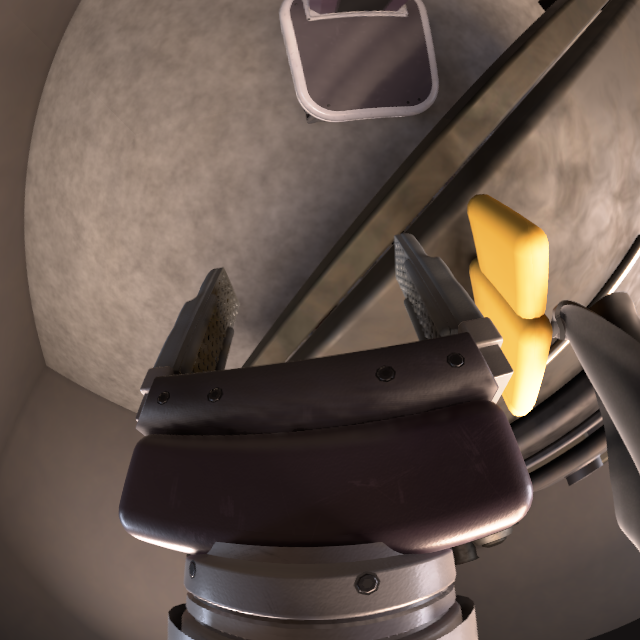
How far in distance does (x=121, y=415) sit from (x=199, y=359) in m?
2.642

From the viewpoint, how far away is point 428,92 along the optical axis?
0.525 metres

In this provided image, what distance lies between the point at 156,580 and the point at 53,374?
1974mm

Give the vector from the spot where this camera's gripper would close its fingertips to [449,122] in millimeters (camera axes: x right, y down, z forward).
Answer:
(111, -135, 16)

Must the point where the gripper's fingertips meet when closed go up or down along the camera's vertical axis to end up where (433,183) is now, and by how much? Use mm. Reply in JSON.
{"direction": "up", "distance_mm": 89}

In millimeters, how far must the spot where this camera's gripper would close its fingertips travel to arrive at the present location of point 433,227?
162

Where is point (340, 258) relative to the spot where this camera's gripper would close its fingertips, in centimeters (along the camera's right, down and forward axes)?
(2.4, -2.9, 9.7)

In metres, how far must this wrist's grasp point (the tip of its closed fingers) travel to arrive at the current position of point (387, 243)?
0.118

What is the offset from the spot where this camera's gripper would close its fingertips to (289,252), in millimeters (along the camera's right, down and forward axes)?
(-123, -256, 971)

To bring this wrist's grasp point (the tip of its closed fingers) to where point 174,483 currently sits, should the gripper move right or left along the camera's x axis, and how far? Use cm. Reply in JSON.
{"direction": "left", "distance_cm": 2.7}

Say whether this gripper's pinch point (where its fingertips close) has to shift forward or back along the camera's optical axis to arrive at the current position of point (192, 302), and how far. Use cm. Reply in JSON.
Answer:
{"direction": "back", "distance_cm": 2.9}

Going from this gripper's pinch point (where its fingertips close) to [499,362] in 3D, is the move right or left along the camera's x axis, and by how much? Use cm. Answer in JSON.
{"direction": "right", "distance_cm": 5.7}

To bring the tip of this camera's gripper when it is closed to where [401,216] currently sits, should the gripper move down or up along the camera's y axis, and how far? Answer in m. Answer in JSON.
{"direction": "up", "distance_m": 0.063}

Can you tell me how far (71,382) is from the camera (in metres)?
1.729

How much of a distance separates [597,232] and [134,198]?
140.0 cm

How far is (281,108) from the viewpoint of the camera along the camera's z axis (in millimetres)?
740

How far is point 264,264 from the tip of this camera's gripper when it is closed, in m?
1.051

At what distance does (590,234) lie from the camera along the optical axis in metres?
0.227

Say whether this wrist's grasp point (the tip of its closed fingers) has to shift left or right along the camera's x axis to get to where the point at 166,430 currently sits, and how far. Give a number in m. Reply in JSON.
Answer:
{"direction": "left", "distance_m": 0.035}

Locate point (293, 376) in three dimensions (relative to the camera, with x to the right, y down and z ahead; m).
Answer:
(-0.007, 0.014, 0.066)
